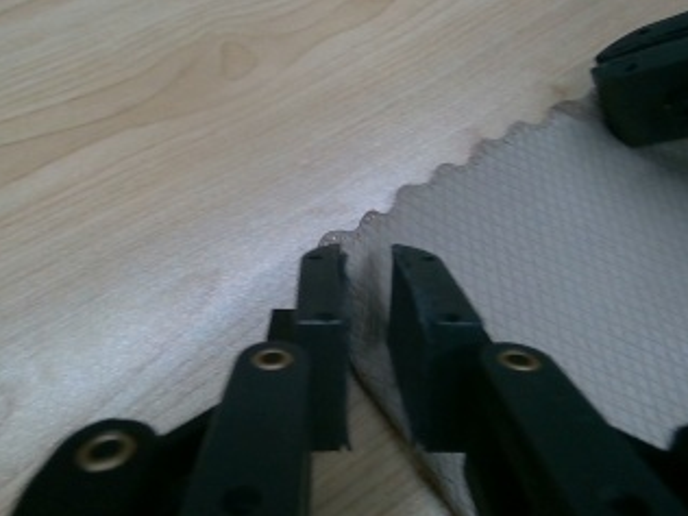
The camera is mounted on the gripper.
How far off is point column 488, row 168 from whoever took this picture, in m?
0.119 m
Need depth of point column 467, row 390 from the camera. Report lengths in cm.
7.2 cm
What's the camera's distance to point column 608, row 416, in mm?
94 mm
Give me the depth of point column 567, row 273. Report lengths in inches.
4.1 in
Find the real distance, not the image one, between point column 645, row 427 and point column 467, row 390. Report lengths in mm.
47 mm
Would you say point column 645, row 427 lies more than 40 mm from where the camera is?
yes
